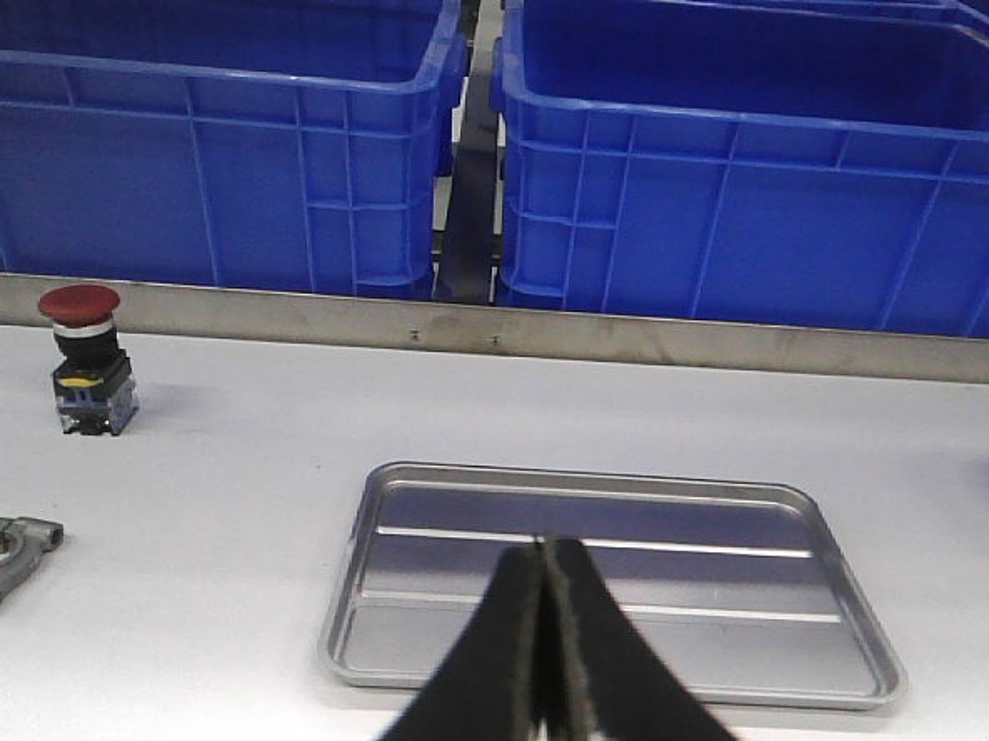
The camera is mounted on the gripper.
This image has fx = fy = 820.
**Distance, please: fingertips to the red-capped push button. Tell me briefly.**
The red-capped push button is 15.7 inches away.

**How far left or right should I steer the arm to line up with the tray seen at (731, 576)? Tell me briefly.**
Roughly 3.6 inches right.

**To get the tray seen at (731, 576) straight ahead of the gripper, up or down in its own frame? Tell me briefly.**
You'd move down.

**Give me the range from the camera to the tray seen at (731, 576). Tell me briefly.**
It's about 15.4 inches away.

